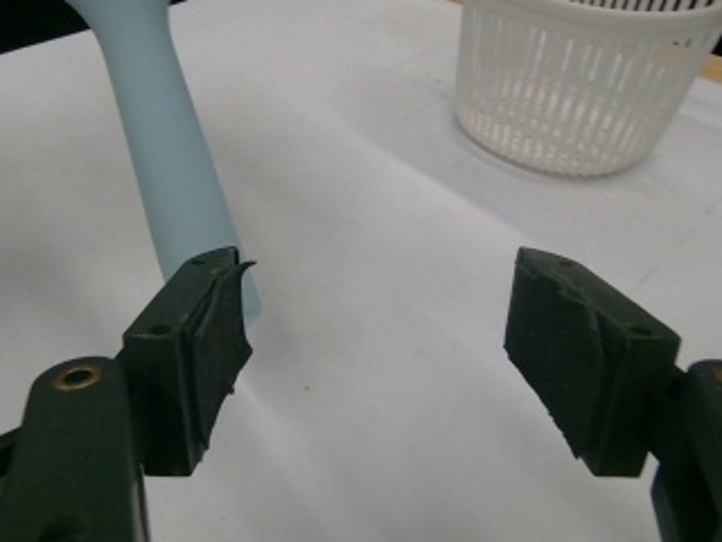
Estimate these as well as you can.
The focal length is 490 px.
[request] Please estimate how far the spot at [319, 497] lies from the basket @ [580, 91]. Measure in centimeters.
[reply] 22.0 centimeters
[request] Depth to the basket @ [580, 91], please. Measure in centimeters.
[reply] 24.4 centimeters
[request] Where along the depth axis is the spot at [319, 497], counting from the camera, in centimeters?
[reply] 16.9 centimeters
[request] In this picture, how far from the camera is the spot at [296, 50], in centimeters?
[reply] 41.6 centimeters
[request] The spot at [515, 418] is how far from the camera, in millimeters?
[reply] 188 millimeters
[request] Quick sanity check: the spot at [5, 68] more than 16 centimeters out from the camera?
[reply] Yes
